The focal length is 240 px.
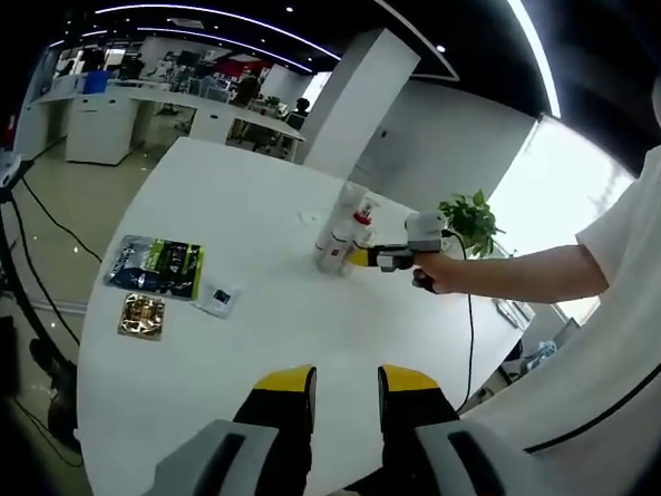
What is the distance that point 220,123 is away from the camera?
1824mm

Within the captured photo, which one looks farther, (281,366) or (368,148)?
(368,148)

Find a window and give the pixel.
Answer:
(556,182)

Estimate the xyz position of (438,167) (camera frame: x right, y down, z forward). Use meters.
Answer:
(1.364, -1.044, 2.665)

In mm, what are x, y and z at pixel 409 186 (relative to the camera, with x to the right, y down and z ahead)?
(1064, -843, 3003)

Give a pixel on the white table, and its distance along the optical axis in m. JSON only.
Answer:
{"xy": [244, 311], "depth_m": 0.317}

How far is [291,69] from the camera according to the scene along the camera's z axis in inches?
198.65

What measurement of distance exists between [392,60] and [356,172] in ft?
6.590

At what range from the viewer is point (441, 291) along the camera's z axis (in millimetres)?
396

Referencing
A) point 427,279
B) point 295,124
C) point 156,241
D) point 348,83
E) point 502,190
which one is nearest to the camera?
point 156,241

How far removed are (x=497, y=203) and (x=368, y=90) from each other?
1.976 meters

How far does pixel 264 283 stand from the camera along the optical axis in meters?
0.384

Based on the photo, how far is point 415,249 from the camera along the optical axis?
0.409 metres

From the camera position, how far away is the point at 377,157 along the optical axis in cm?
350.4

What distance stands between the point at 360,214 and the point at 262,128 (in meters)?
3.113

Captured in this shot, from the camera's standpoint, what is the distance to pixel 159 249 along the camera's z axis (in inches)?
12.51

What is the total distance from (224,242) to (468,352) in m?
0.615

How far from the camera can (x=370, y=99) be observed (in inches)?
96.13

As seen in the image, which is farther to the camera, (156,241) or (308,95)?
(308,95)
